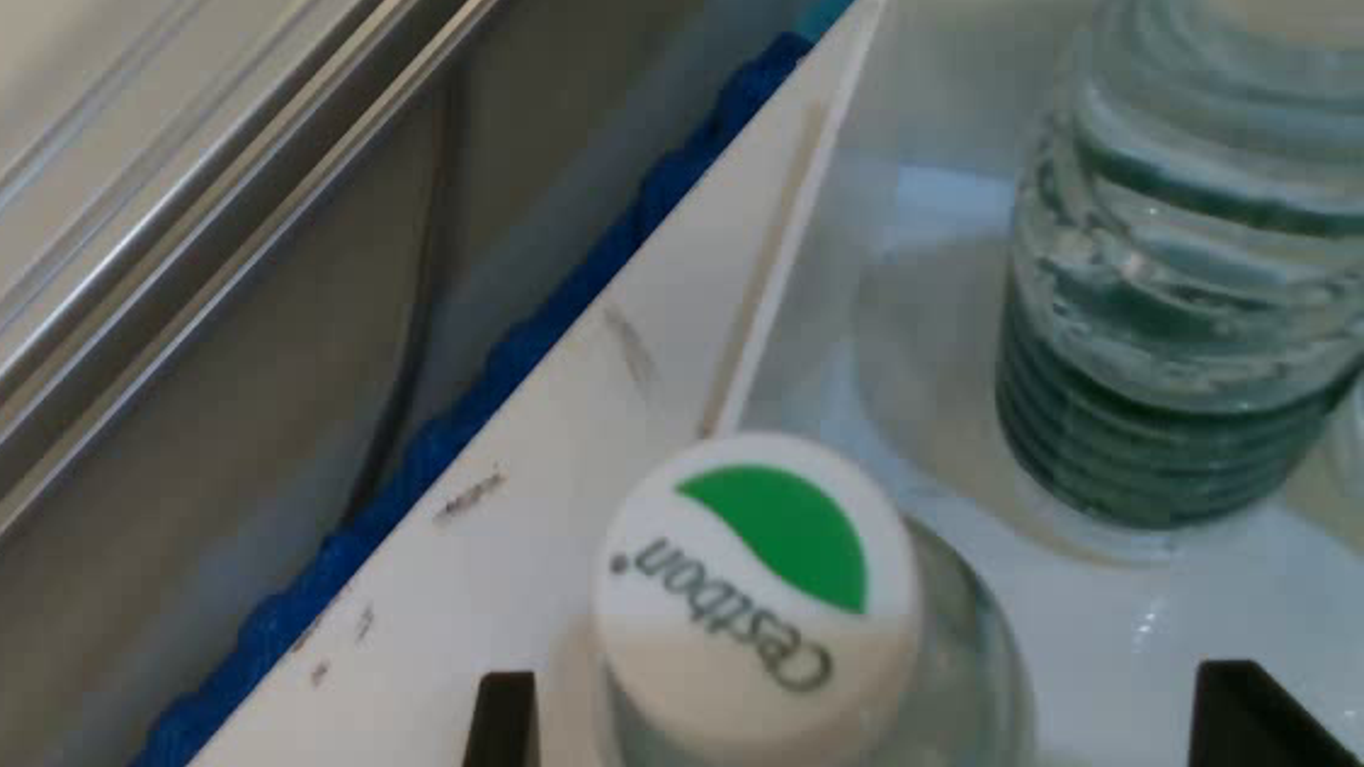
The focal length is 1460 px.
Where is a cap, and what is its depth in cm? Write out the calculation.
Pixel: (758, 593)
Edges: (595, 604), (921, 604)
Apparent size = 921 - 595 = 326 px
True size ≈ 3.1 cm
Depth = focal length × true size / apparent size = 1460 × 3.1 / 326 = 13.9 cm
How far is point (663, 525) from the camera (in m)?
0.15
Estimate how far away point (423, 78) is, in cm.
47.6
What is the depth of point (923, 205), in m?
0.36
